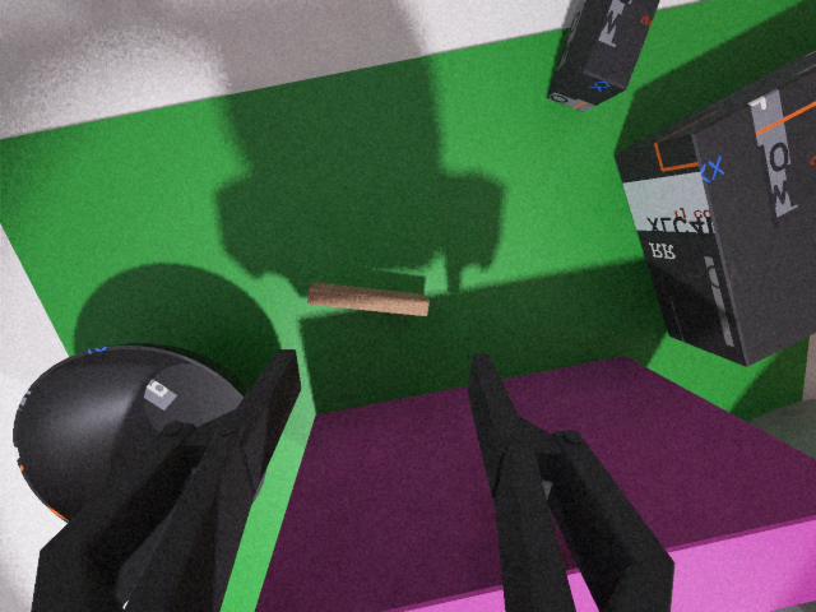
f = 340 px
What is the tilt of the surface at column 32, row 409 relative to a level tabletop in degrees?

77°

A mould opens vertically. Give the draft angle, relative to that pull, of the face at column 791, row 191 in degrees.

90°

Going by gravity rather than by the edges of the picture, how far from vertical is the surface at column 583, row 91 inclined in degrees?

0°

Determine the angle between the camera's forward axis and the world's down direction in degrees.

15°

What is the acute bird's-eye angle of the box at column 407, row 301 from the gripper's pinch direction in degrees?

6°

